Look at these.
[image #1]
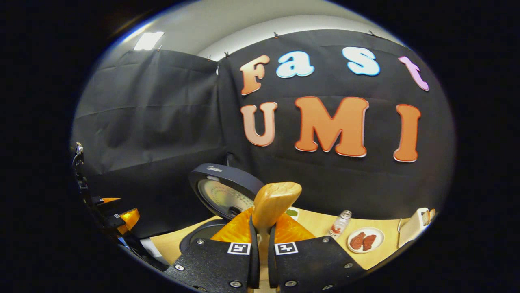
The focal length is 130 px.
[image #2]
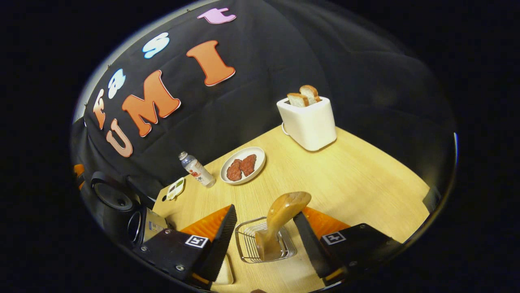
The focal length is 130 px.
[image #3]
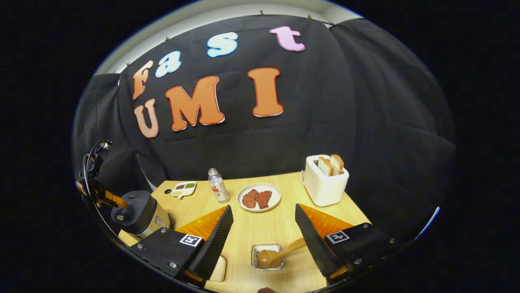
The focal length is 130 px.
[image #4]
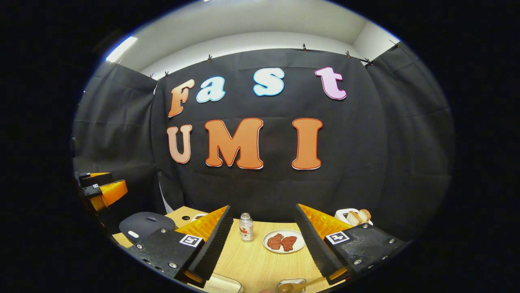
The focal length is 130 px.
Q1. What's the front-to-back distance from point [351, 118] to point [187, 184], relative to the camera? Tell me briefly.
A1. Close to 20.0 centimetres.

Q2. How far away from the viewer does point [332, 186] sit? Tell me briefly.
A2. About 62.9 centimetres from the camera.

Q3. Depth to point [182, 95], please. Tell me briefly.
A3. Roughly 75.9 centimetres from the viewpoint.

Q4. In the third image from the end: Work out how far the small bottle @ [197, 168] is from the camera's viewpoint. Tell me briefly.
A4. Somewhere near 45.1 centimetres.

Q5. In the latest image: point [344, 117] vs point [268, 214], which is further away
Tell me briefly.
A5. Point [268, 214], by depth.

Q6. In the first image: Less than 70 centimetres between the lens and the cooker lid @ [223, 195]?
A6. yes

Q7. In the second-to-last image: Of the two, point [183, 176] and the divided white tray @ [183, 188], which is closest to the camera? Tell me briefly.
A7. The divided white tray @ [183, 188] is closer.

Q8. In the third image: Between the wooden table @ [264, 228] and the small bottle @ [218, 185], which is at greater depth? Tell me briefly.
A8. The small bottle is farther.

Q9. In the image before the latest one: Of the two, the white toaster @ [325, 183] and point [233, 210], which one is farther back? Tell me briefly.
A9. Point [233, 210], I'd say.

